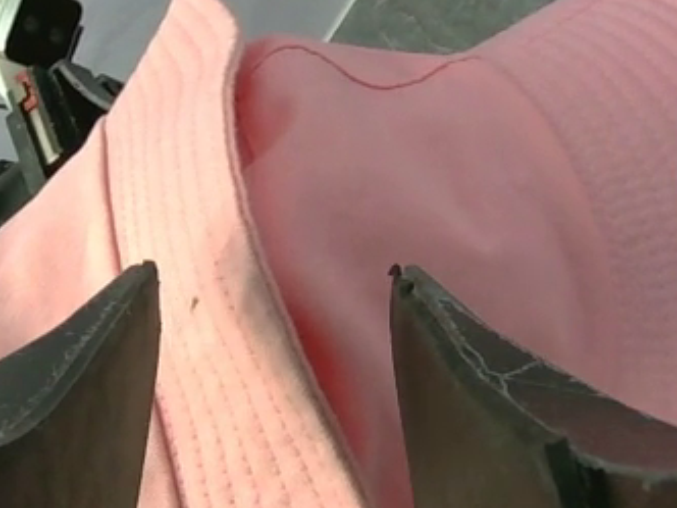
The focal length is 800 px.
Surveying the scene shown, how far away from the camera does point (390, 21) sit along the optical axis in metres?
0.57

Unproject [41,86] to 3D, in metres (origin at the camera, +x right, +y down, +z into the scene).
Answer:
(-0.135, -0.076, 0.350)

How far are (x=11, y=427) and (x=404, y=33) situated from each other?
51.5cm

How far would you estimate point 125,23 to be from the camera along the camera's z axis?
636 millimetres

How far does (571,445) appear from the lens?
72 mm

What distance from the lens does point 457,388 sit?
0.10 m

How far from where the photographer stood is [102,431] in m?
0.10

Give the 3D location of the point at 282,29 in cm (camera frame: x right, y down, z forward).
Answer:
(-5.0, -19.8, 68.9)

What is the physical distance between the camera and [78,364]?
0.309ft

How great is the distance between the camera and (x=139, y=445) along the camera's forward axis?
12.4cm

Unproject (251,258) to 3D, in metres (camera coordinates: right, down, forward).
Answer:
(-0.018, 0.001, 0.166)

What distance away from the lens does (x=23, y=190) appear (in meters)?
0.35

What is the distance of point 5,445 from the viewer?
67 mm
